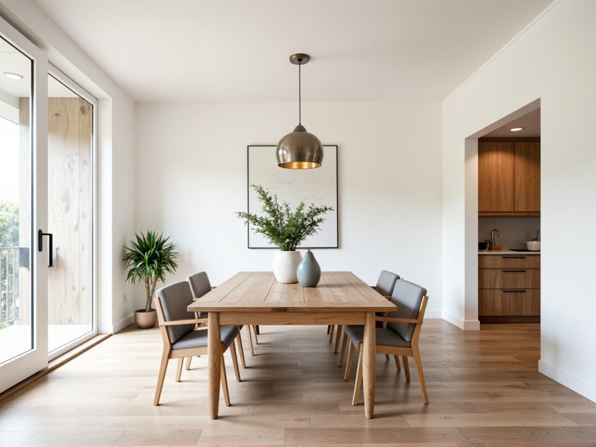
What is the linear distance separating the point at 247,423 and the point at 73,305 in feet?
9.90

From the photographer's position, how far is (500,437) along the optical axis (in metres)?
2.16

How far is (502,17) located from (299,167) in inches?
81.0

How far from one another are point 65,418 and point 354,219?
3832 mm

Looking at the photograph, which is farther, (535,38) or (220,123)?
(220,123)

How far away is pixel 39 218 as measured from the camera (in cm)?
314

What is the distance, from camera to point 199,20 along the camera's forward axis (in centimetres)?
319

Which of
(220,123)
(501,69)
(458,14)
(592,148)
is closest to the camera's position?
(592,148)

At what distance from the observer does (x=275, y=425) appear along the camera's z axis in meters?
2.28

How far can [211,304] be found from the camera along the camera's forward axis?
92.1 inches

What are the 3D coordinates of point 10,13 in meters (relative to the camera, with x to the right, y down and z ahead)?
(-2.04, -1.49, 2.75)

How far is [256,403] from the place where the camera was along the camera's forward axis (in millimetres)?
2587

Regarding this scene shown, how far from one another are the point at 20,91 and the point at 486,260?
16.7 feet

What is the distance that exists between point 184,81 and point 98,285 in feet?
8.37

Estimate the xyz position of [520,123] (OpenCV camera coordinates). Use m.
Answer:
(2.72, -1.23, 4.76)

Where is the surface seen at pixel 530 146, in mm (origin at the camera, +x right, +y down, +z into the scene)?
(3189, -1060, 5332)

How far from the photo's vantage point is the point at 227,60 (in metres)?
3.96

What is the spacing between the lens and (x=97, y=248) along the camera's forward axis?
14.5ft

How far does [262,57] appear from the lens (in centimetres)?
389

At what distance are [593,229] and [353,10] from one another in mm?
2343

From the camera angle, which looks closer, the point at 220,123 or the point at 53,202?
the point at 53,202

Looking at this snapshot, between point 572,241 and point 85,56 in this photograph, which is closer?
point 572,241

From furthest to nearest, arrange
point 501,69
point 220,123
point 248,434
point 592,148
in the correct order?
point 220,123
point 501,69
point 592,148
point 248,434
